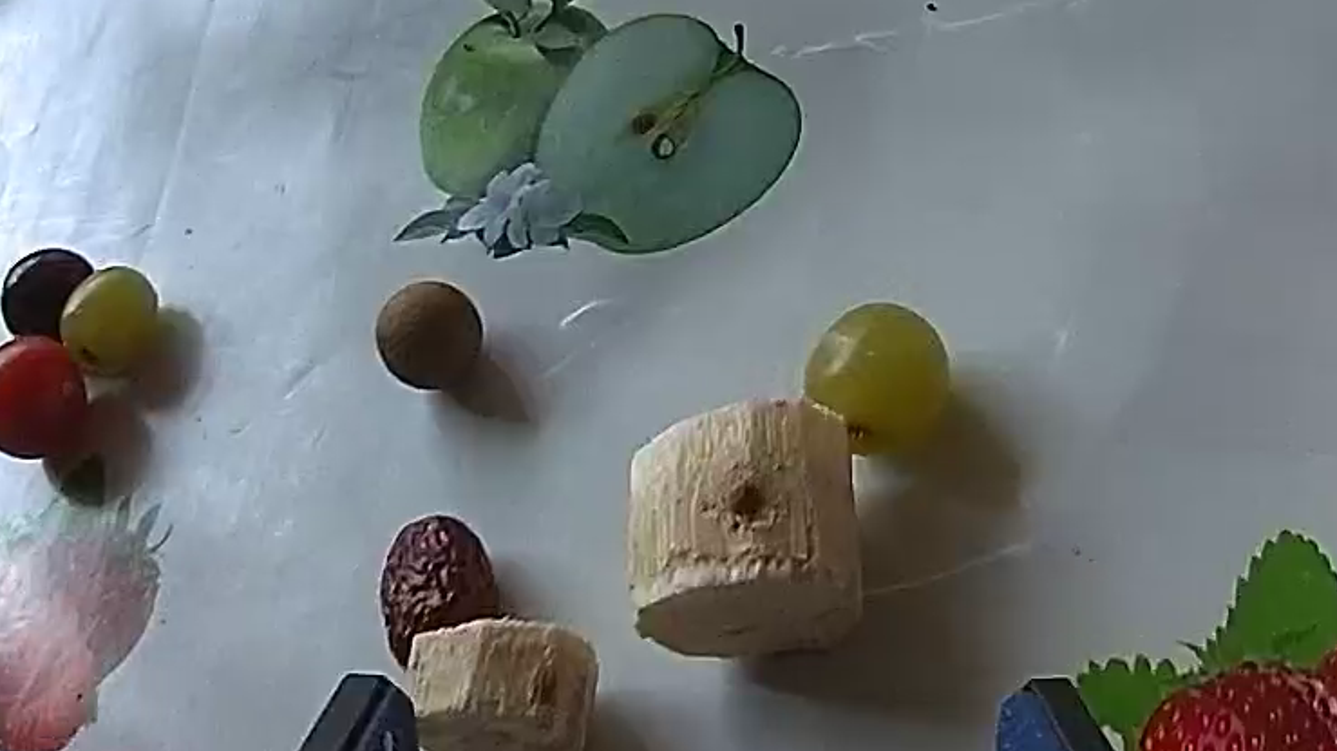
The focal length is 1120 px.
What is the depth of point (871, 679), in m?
0.168
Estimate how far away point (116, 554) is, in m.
0.227
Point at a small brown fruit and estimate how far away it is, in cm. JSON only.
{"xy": [440, 578], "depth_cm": 18.3}
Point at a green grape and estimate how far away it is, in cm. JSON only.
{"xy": [881, 364], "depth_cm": 18.0}
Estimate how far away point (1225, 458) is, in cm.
16.8
